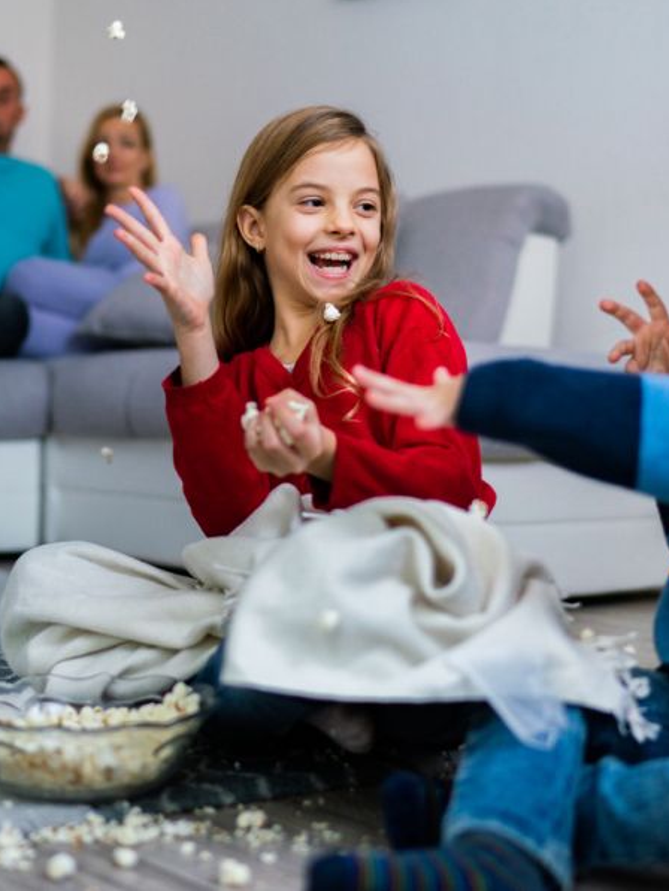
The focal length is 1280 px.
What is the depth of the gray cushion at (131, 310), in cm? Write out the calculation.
Endpoints: (78, 328), (172, 328)
True size ≈ 21.1 cm
Size in pixels = 172 - 78 = 94 px
Distance = focal length * true size / size in pixels = 1280 * 21.1 / 94 = 287.3 cm
